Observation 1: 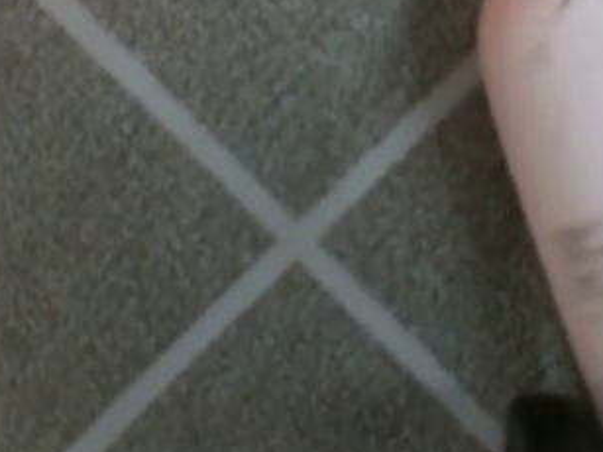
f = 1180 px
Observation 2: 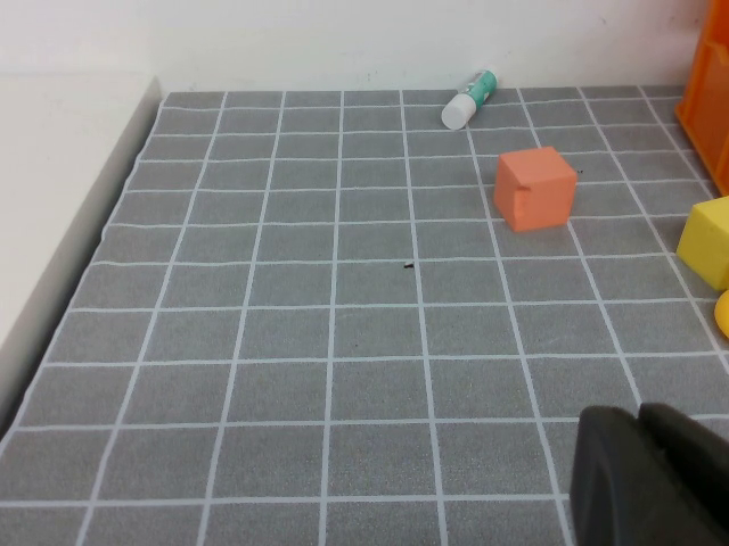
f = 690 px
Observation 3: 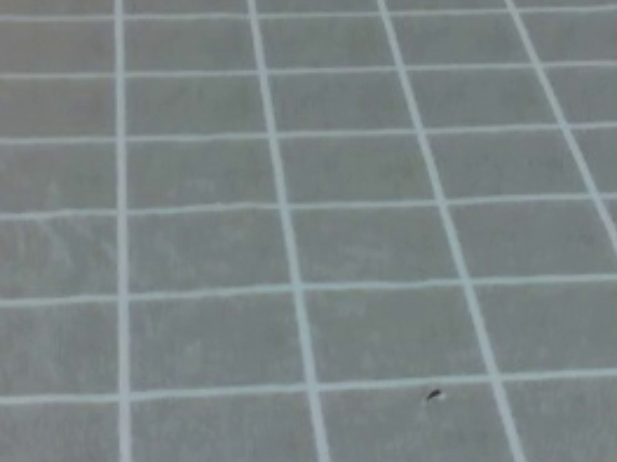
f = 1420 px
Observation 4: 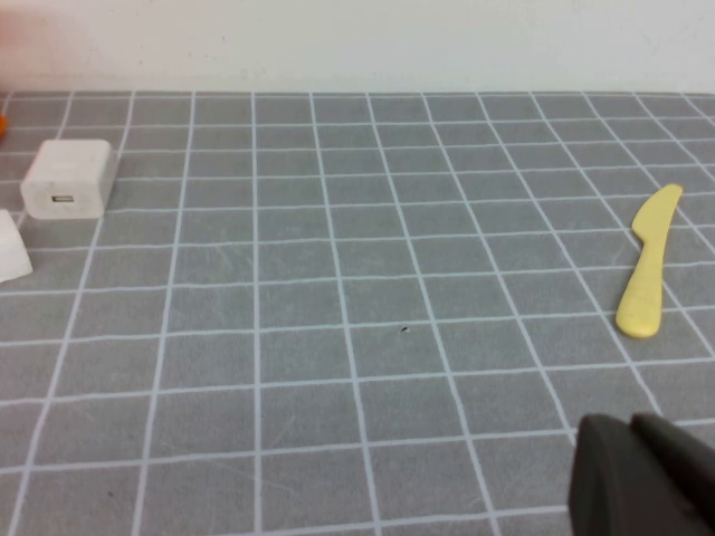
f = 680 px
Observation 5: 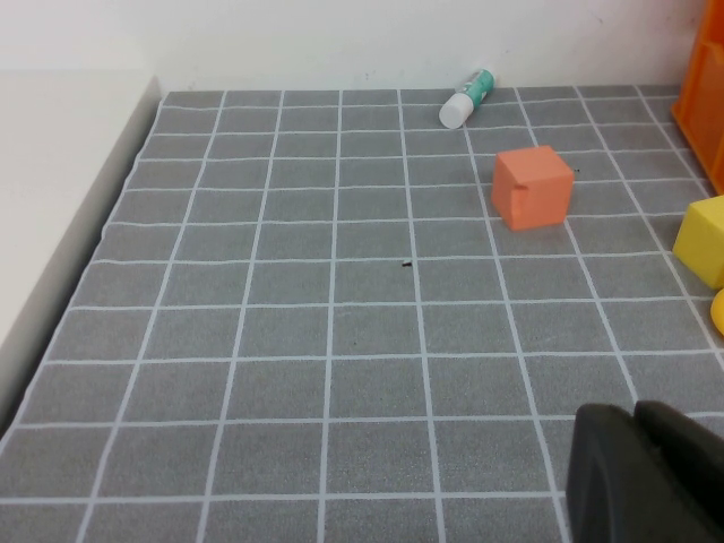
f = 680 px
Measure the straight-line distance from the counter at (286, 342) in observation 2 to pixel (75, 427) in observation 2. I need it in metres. About 0.108 meters
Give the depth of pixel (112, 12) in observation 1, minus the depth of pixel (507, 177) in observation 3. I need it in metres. -0.342 meters
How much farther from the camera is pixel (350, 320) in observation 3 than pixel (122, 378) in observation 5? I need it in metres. 0.055 meters
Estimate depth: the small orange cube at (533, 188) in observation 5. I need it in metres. About 0.417 meters
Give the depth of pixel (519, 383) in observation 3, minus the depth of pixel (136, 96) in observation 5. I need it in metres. -0.168 meters
